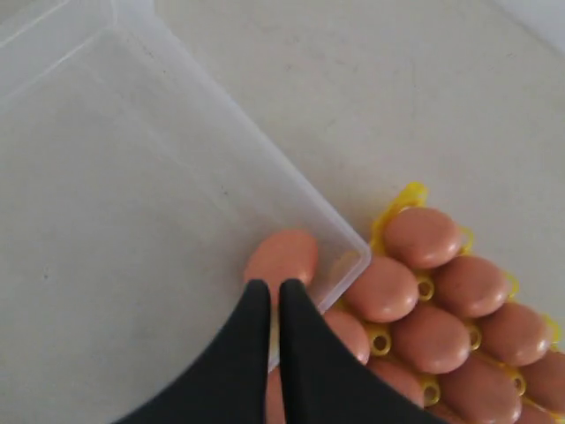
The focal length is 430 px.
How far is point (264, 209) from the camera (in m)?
0.32
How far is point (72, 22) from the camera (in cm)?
30.3
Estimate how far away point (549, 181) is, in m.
0.38
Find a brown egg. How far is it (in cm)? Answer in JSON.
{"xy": [422, 238], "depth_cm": 27.6}
